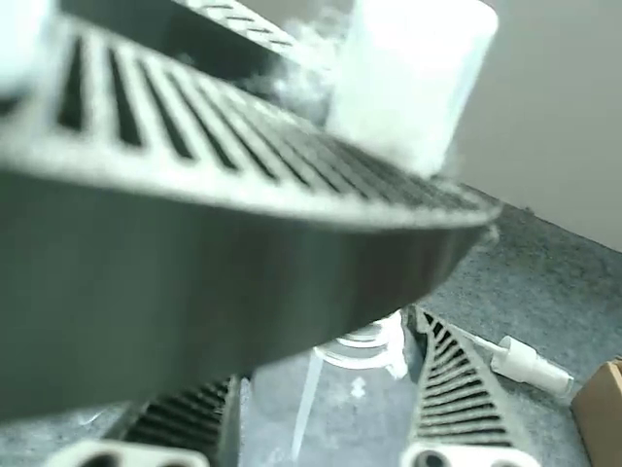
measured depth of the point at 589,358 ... 0.30 m
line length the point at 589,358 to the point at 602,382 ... 0.07 m
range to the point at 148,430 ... 0.08 m
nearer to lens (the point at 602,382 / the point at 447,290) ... The point at 602,382
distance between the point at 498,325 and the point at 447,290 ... 0.04 m
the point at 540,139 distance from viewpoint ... 0.41 m
